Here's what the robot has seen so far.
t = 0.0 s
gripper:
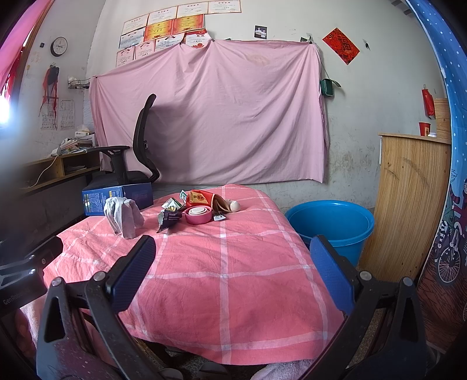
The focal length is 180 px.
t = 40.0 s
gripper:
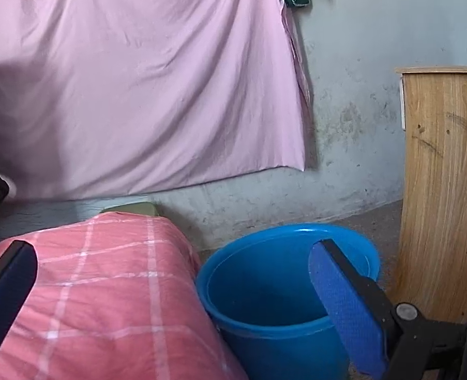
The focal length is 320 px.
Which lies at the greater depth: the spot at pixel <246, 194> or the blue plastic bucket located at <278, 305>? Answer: the spot at pixel <246, 194>
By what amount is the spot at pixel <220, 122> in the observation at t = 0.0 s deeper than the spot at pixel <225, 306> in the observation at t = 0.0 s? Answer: around 107.8 centimetres
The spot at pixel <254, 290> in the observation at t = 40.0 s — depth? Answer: around 57.0 centimetres
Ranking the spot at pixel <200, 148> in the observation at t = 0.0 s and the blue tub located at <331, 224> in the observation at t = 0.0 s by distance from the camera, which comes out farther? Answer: the spot at pixel <200, 148> in the observation at t = 0.0 s
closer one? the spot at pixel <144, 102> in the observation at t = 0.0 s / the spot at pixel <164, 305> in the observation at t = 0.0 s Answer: the spot at pixel <164, 305> in the observation at t = 0.0 s
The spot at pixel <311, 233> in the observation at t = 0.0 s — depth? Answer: around 56.2 centimetres
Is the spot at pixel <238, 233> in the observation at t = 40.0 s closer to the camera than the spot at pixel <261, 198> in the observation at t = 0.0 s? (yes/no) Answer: no
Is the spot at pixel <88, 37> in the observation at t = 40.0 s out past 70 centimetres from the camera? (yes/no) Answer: yes
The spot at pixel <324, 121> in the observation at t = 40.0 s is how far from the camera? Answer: around 142.2 centimetres
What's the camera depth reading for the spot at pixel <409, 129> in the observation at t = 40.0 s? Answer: around 69.1 centimetres
